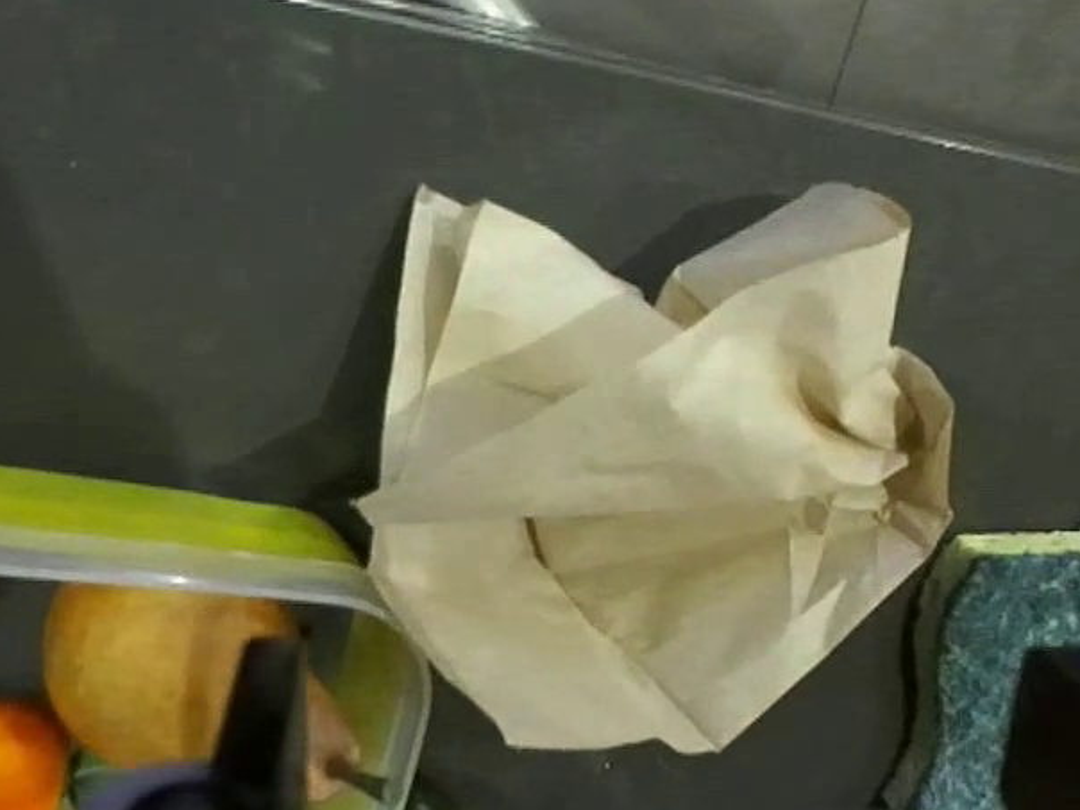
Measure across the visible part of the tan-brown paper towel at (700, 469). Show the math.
Physical size ≈ 14.5 cm
Edge pixels: (381, 473), (946, 466)
Size in the image = √((946 − 381)² + (473 − 466)²) = 565 px
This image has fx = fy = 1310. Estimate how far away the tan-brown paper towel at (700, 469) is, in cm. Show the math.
Depth = focal length × physical size / size in the image = 1310 × 14.5 / 565 = 33.6 cm
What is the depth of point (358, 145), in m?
0.330
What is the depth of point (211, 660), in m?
0.313
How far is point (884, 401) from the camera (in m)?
0.333
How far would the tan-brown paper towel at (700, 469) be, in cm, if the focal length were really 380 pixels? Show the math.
Depth = focal length × physical size / size in the image = 380 × 14.5 / 565 = 9.8 cm
